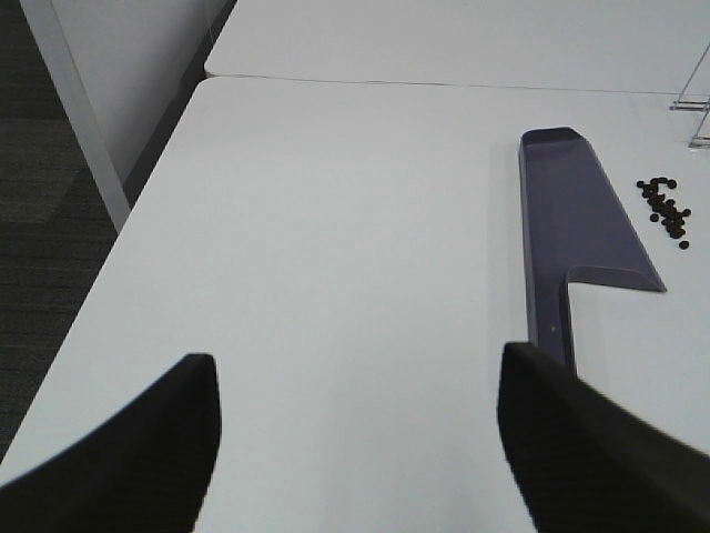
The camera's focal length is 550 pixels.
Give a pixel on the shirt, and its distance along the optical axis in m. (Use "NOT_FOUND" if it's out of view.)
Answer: NOT_FOUND
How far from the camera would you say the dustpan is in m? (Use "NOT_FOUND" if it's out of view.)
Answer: I'd estimate 0.490 metres.
